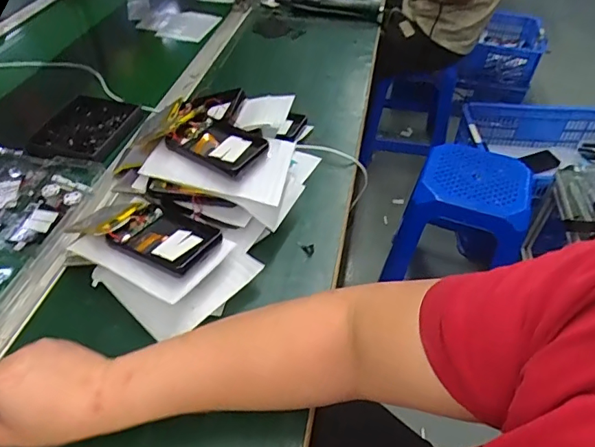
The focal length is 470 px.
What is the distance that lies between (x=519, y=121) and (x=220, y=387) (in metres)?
1.606

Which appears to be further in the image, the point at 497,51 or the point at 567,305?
the point at 497,51

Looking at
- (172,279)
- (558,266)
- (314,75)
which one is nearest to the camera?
(558,266)

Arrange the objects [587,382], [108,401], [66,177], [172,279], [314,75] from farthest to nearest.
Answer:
[314,75], [66,177], [172,279], [108,401], [587,382]

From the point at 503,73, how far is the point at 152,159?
1894 mm

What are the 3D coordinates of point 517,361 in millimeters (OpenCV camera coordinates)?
(109, 68, 233)

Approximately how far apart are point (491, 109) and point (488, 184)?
0.605 metres

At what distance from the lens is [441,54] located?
5.371 ft

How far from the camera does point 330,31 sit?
3.495 ft

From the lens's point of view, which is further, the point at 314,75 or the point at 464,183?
the point at 464,183

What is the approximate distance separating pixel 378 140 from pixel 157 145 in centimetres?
141.8

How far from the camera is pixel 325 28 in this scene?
42.71 inches

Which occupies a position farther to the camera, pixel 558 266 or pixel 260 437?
pixel 260 437

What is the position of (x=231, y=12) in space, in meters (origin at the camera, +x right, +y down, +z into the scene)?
(-0.149, -0.478, 1.066)

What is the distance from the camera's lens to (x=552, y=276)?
238 millimetres

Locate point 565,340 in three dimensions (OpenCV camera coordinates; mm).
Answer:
(120, 52, 211)

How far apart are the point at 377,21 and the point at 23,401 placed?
1016 mm

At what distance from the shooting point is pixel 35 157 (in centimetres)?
65.1

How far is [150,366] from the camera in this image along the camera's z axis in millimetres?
370

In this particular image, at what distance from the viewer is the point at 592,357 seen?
0.655 ft

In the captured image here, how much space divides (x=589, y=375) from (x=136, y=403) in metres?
0.308

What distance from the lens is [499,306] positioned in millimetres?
261

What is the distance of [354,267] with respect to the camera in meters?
1.454
